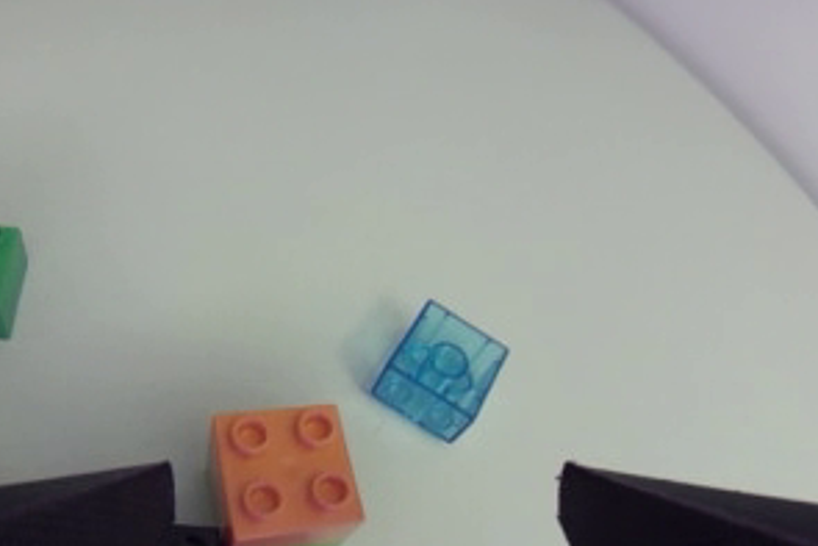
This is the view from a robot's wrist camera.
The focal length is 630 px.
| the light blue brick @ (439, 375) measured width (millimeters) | 31 |
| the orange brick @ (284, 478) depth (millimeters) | 141 |
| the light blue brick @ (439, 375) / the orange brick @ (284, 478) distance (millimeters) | 69 |
